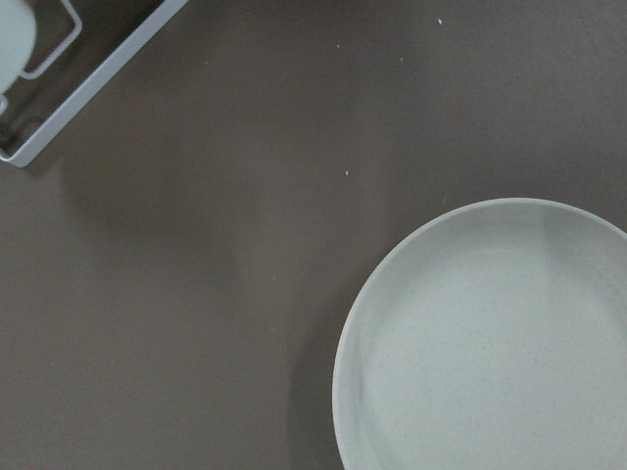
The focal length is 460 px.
What is the depth value of the spot at (17, 44)? Answer in a sentence.
As far as I can tell, the spot at (17, 44) is 18.8 centimetres from the camera.

I want to know how far the spot at (424, 242) is from the camera. Answer in a sentence.
The range from the camera to the spot at (424, 242) is 25.6 centimetres.

Estimate how far from the lens the spot at (270, 443) is. Answer in a sentence.
The z-distance from the camera to the spot at (270, 443) is 25.9 centimetres.

camera to the spot at (327, 406) distance pls
Answer in a sentence.
The spot at (327, 406) appears at a camera distance of 26.3 centimetres.

The spot at (176, 263) is how far from the camera? Answer in a sentence.
The spot at (176, 263) lies at roughly 26.8 centimetres from the camera.

